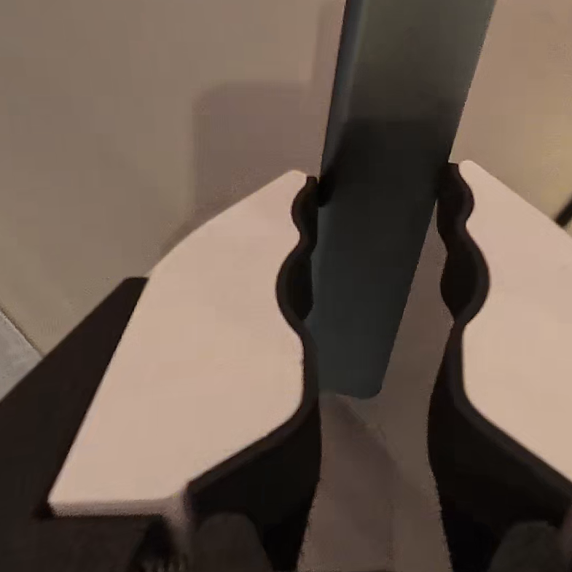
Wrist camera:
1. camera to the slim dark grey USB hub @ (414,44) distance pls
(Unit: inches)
about 4.3 in
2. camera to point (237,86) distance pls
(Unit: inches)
about 8.3 in
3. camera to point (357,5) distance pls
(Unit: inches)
about 4.2 in
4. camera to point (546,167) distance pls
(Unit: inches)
about 7.4 in
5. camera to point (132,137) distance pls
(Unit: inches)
about 8.9 in
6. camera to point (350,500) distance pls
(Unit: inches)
about 9.2 in
